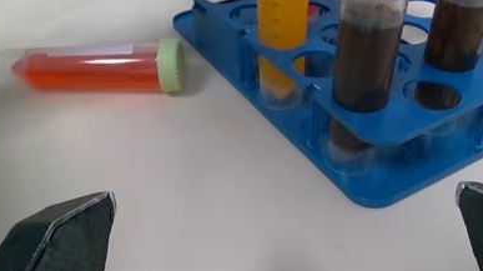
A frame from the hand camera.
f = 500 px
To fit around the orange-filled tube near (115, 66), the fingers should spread 2.9 centimeters.
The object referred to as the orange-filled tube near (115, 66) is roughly 11.2 centimeters long.
